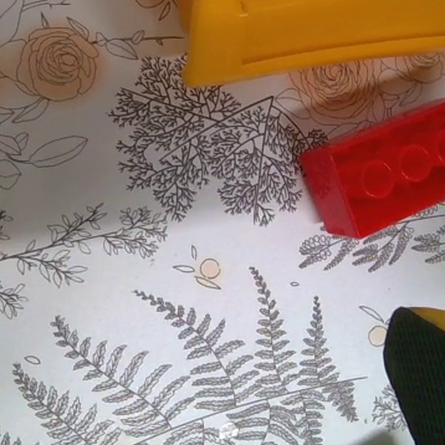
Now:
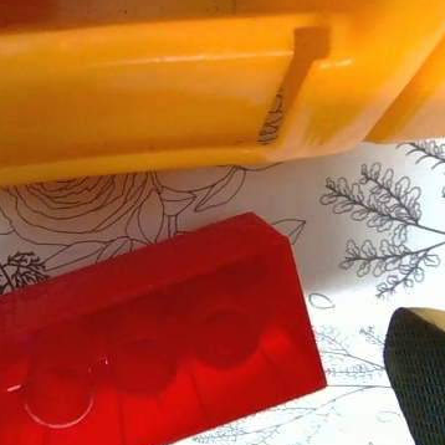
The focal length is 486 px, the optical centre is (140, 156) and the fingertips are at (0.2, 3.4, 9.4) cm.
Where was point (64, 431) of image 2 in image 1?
[381, 201]
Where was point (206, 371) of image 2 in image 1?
[441, 167]
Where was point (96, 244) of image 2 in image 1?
[352, 124]
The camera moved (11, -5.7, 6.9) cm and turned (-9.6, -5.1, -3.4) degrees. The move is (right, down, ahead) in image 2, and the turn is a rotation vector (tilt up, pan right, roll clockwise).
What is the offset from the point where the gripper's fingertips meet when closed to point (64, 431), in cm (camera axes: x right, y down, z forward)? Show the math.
In image 1: (381, 201)
Lens distortion: small
Corrected for the turn = (381, 201) rotated by (9.6, 5.1, 3.4) degrees = (436, 136)
Parallax in x = 436 - 64 = 372 px
Pixels from centre = 436 - 140 = 296 px
Depth = (focal length * move right - pixels from centre * move ahead) / parallax = (486 * 11 - 296 * 6.9) / 372 = (5346 - 2042.4) / 372 = 3303.6 / 372 = 8.9 cm
Right of the camera = (x - centre x) * depth / focal length = (64 - 140) * 8.9 / 486 = -1.4 cm
Down from the camera = (y - centre y) * depth / focal length = (431 - 156) * 8.9 / 486 = 5.0 cm
Offset = (right, down, depth) - fingertips = (-1.4, 5.0, 8.9) - (0.2, 3.4, 9.4) = (-1.6, 1.6, -0.5) cm
Would closing now pinch that exact spot? maybe
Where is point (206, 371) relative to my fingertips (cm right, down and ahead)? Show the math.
In image 1: (441, 167)
Lens distortion: small
Corrected for the turn = (441, 167) rotated by (9.6, 5.1, 3.4) degrees = (508, 104)
Parallax in x = 508 - 206 = 302 px
Pixels from centre = 508 - 140 = 368 px
Depth = (focal length * move right - pixels from centre * move ahead) / parallax = (486 * 11 - 368 * 6.9) / 302 = (5346 - 2539.2) / 302 = 2806.8 / 302 = 9.3 cm
Right of the camera = (x - centre x) * depth / focal length = (206 - 140) * 9.3 / 486 = 1.3 cm
Down from the camera = (y - centre y) * depth / focal length = (371 - 156) * 9.3 / 486 = 4.1 cm
Offset = (right, down, depth) - fingertips = (1.3, 4.1, 9.3) - (0.2, 3.4, 9.4) = (1.1, 0.7, -0.1) cm
Would closing now pinch that exact spot? yes
